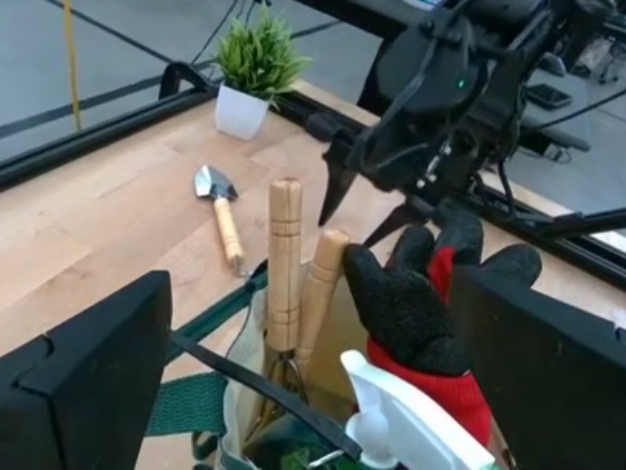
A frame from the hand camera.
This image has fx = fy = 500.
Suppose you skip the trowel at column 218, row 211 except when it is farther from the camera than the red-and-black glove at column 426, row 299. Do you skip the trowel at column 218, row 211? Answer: no
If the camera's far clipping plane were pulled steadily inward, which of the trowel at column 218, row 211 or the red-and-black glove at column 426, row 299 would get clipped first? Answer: the trowel
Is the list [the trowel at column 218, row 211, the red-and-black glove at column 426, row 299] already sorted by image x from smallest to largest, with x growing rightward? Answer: yes
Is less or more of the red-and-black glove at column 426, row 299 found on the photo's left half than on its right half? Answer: less
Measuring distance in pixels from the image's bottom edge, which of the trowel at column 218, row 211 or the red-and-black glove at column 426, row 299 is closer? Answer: the red-and-black glove
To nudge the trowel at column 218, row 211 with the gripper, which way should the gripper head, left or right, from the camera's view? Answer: left
